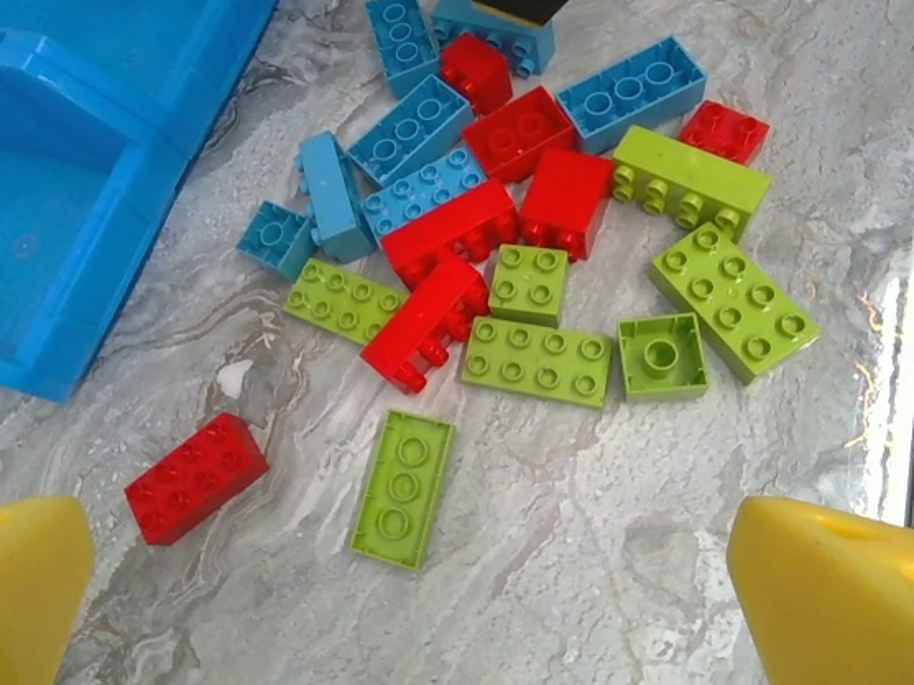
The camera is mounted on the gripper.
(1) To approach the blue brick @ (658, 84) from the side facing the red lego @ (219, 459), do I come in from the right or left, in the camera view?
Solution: left
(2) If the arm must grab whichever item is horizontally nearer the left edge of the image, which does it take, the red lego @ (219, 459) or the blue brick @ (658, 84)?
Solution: the red lego
